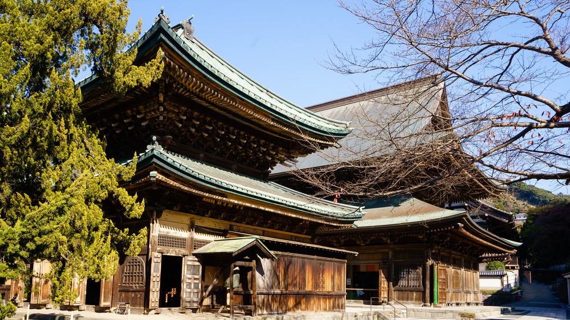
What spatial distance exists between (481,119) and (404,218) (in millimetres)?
11103

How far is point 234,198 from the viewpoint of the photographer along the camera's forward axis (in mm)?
12523

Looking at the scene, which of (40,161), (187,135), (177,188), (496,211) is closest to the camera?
(40,161)

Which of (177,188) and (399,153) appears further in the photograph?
(177,188)

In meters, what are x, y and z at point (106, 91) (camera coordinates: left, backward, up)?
(4.02, -10.17, 1.54)

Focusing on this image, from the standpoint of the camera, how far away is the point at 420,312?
1797 centimetres

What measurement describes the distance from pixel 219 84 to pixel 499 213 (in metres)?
31.9

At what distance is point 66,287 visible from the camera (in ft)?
27.6

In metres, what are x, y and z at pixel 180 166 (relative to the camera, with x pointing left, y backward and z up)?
(2.46, -10.69, -0.16)

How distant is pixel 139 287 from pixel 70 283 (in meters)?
2.90

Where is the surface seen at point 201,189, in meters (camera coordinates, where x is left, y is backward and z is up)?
(2.14, -11.59, -0.75)

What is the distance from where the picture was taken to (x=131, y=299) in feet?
37.5

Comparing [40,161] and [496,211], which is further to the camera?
[496,211]

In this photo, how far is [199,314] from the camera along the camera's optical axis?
1146 centimetres

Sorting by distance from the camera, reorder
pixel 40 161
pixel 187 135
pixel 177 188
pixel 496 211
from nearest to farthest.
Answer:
pixel 40 161, pixel 177 188, pixel 187 135, pixel 496 211

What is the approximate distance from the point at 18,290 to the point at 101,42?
7.73 metres

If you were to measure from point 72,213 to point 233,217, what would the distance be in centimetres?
610

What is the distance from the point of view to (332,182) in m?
19.9

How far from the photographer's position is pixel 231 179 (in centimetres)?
1362

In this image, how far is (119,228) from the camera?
12.3 metres

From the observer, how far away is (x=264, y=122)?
1434cm

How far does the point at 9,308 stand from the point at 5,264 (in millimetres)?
948
